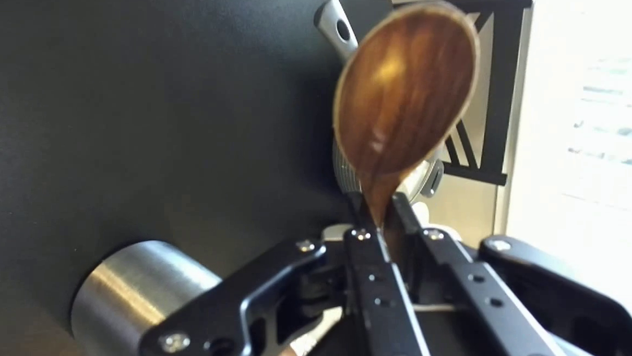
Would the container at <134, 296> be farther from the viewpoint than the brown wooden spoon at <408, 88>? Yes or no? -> Yes.
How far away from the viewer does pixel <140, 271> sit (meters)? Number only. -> 0.366
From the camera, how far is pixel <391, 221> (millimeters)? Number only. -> 155
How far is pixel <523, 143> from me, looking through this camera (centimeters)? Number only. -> 106.6
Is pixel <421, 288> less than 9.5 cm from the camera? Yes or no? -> No.
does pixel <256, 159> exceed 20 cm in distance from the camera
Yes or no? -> Yes.
